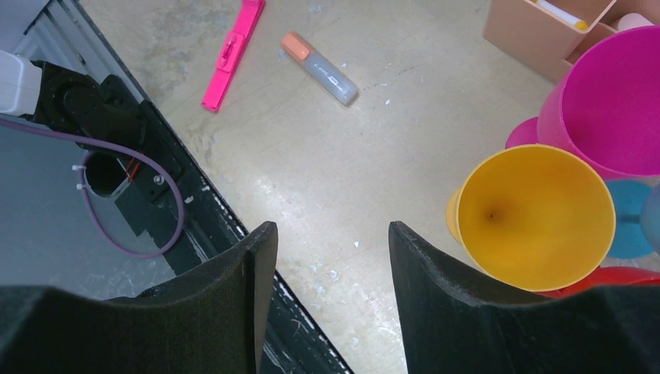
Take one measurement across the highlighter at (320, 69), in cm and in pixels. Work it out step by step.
Actual size ~ 11.7 cm
Edges: (284, 36), (354, 99)
Size in pixels = sqrt((354 - 284)**2 + (99 - 36)**2) = 94 px
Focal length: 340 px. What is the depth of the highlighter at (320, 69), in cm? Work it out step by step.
Depth = focal length * actual size / size in pixels = 340 * 11.7 / 94 = 42.3 cm
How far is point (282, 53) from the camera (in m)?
0.427
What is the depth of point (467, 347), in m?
0.061
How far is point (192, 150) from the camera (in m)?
0.455
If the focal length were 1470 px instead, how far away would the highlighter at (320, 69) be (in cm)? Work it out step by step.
Depth = focal length * actual size / size in pixels = 1470 * 11.7 / 94 = 183.0 cm
